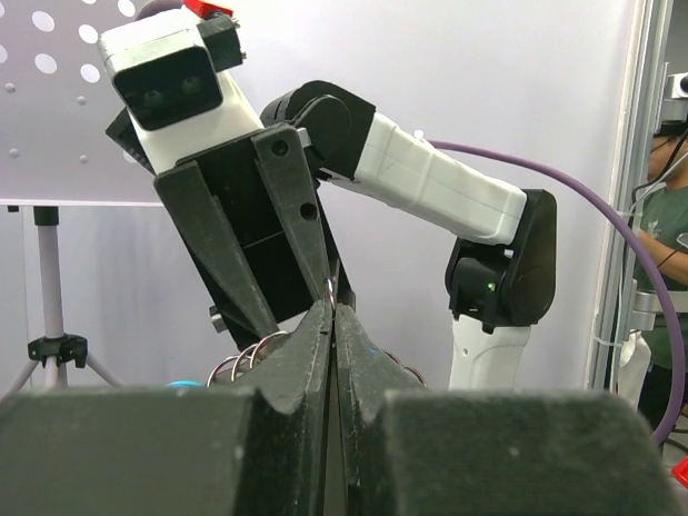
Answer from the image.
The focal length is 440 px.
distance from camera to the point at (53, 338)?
Approximately 0.512 m

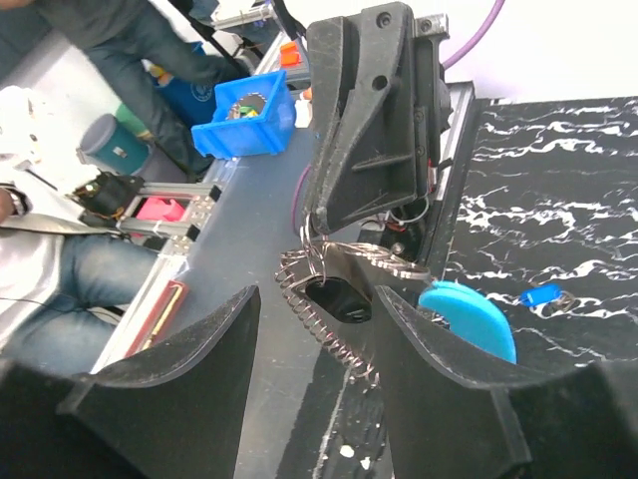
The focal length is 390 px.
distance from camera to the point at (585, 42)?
Approximately 0.609 m

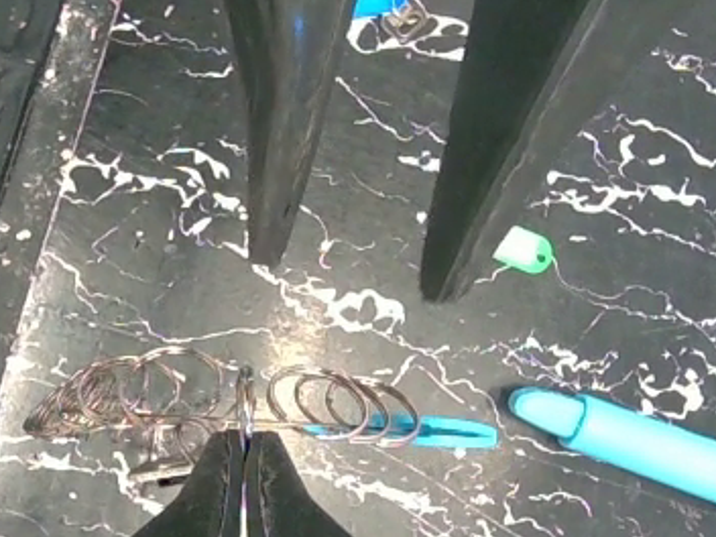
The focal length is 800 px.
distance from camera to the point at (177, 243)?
Approximately 0.435 m

